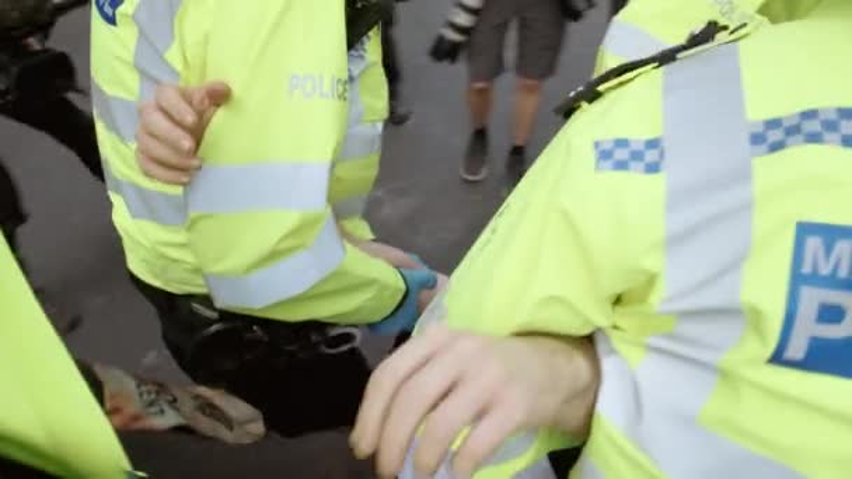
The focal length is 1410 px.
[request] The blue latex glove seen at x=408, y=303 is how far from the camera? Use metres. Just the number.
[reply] 1.58
